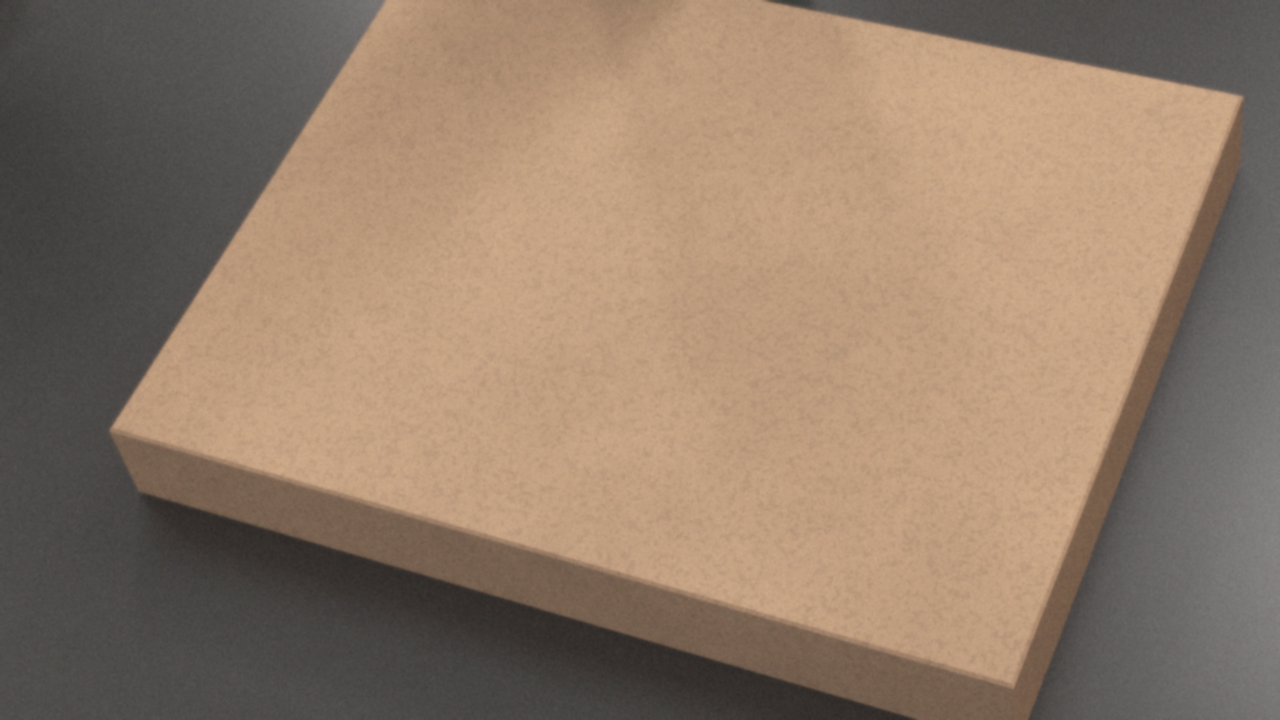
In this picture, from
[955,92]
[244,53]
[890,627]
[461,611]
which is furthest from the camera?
[244,53]

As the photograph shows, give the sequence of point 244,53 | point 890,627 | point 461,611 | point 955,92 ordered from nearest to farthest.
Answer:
point 890,627
point 461,611
point 955,92
point 244,53

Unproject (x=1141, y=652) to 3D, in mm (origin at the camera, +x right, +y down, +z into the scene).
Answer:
(117, 68, 628)

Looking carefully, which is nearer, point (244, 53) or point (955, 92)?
point (955, 92)

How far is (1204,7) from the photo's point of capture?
2.468 feet

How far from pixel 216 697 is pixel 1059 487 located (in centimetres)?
21.0

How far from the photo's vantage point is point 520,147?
0.717m

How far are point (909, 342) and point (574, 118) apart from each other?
0.396 ft

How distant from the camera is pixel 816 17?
28.81 inches

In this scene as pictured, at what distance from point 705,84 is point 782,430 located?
0.390ft

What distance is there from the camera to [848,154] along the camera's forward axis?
0.699 metres

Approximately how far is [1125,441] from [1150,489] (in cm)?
1.4

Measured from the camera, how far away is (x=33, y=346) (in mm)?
736

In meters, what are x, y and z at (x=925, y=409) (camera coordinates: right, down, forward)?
(0.068, 0.012, 0.645)

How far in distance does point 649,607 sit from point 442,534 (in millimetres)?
54

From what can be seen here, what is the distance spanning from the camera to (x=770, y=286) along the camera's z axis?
2.217 feet

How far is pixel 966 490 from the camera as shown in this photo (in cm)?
62.9

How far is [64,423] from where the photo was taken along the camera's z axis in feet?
2.353

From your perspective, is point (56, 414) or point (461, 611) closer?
point (461, 611)

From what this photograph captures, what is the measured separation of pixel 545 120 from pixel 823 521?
6.06 inches

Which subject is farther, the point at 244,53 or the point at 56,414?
the point at 244,53

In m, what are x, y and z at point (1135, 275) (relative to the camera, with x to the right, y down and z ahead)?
(0.122, -0.021, 0.661)

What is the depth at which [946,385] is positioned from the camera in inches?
25.54
